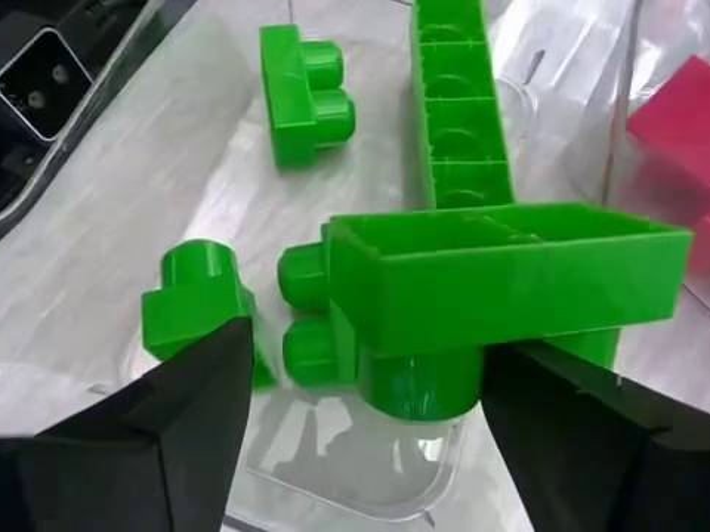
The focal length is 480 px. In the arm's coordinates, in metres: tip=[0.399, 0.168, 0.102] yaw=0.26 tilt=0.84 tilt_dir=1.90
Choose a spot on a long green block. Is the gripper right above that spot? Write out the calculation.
Long green block: pixel (494, 293)
Going straight down, the gripper lands at: (363, 344)
Offset right in the picture ~ 0.022 m
Offset up in the picture ~ -0.002 m
Picture right, in the arm's axes = (cos(yaw), sin(yaw)) = (cos(0.26), sin(0.26)) = (0.966, 0.257)
Picture up, in the arm's axes = (-sin(yaw), cos(yaw)) = (-0.257, 0.966)
Move = offset right * picture right + offset up * picture up = 0.022 * (0.966, 0.257) + (-0.002) * (-0.257, 0.966) = (0.022, 0.004) m
Target = tip + move = (0.399, 0.168) + (0.022, 0.004) = (0.421, 0.172) m
Distance to move = sqrt(0.022**2 + 0.004**2) = 0.022 m
Lined up (within 0.02 m)? 0.022 >= 0.02, so no
